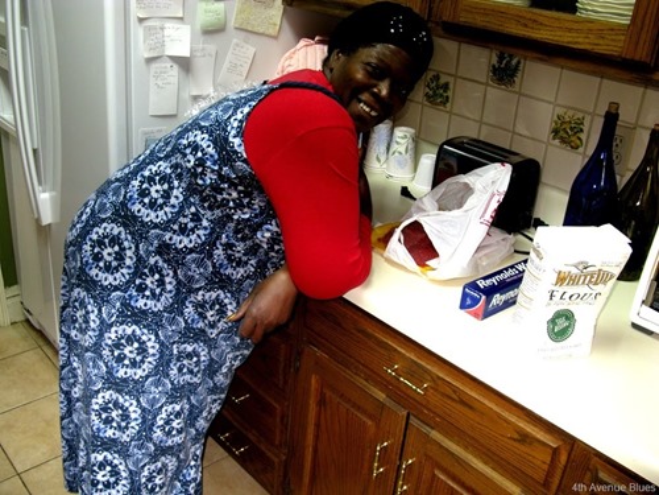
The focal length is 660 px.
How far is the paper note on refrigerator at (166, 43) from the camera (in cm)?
158.6
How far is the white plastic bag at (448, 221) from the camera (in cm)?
132.2
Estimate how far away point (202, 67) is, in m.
1.688
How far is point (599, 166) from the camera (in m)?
1.408
